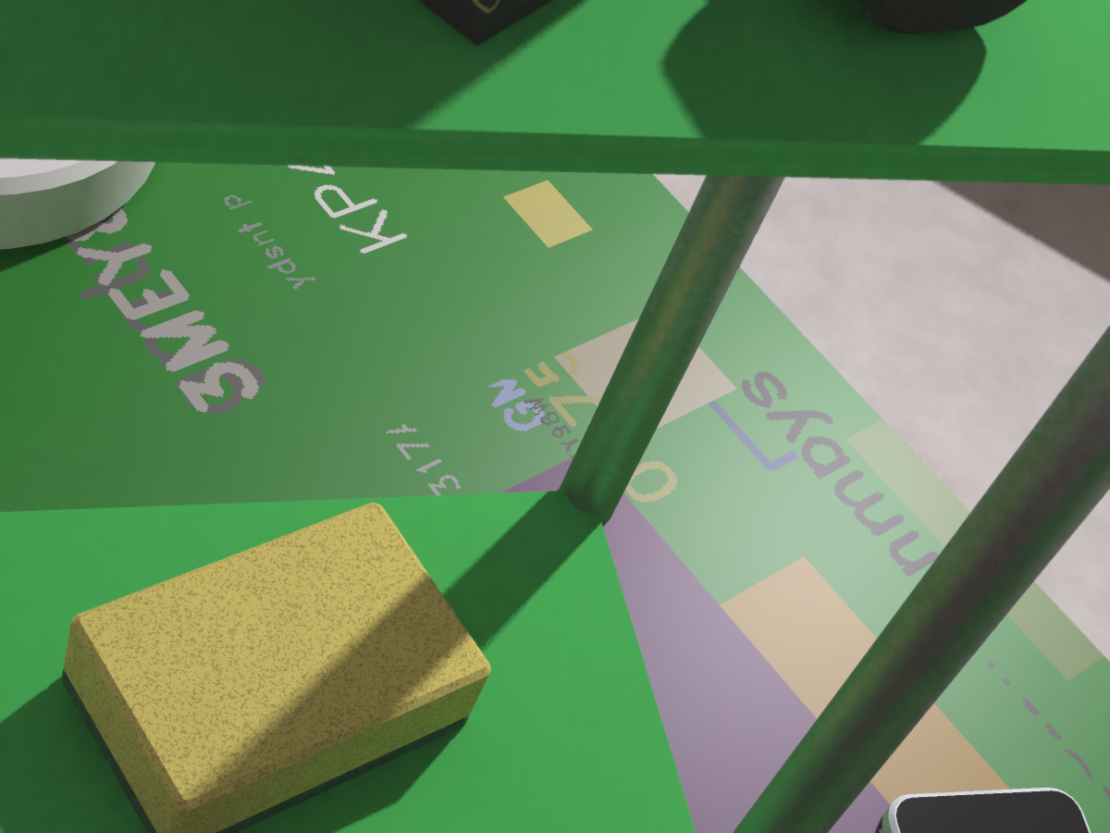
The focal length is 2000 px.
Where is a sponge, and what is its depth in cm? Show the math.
Location: (272, 675)
Edges: (101, 749), (439, 592)
Apparent span = √((439 − 101)² + (749 − 592)²) = 373 px
Actual span ≈ 10.8 cm
Distance = focal length × actual span ÷ apparent span = 2000 × 10.8 ÷ 373 = 57.9 cm
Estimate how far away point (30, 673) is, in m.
0.58
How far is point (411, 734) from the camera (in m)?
0.59
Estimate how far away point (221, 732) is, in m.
0.55
